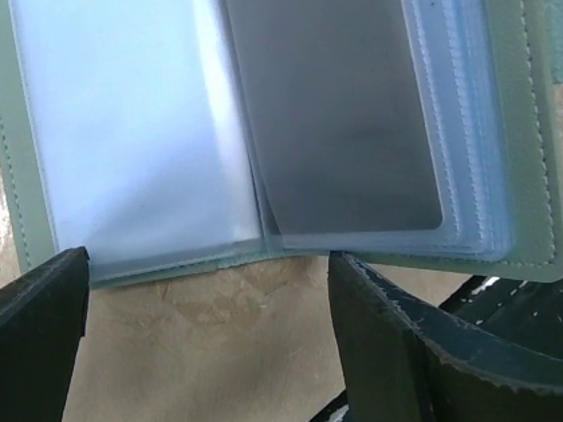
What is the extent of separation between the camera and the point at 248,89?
0.149m

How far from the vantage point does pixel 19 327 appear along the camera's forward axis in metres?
0.096

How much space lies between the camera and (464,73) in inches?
4.34

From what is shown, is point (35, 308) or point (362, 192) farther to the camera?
point (362, 192)

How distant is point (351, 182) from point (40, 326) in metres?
0.080

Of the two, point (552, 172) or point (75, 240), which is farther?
point (75, 240)

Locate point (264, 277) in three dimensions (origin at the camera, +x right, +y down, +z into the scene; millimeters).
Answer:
(-6, 21, 167)

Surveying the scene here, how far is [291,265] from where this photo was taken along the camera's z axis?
0.553 ft

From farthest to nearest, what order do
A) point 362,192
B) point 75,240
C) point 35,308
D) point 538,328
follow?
point 538,328 > point 75,240 > point 362,192 > point 35,308

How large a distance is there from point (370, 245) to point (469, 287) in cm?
5.8

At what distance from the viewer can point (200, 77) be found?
0.153 meters

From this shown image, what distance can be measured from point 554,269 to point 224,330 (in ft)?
0.311

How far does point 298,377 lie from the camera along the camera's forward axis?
0.569 ft

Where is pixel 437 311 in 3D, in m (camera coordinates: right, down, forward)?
(0.029, 0.019, 0.103)

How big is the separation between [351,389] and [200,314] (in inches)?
2.29

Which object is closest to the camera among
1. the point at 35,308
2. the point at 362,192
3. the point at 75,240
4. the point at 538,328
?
the point at 35,308

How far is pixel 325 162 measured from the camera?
137mm

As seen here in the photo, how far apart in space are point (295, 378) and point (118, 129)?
3.82 inches

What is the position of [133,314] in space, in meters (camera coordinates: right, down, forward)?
(-0.046, 0.032, 0.162)

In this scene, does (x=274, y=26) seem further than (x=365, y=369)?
Yes

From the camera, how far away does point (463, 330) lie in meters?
0.094

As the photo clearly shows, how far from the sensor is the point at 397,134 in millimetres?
121

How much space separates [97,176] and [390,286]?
9.0 centimetres
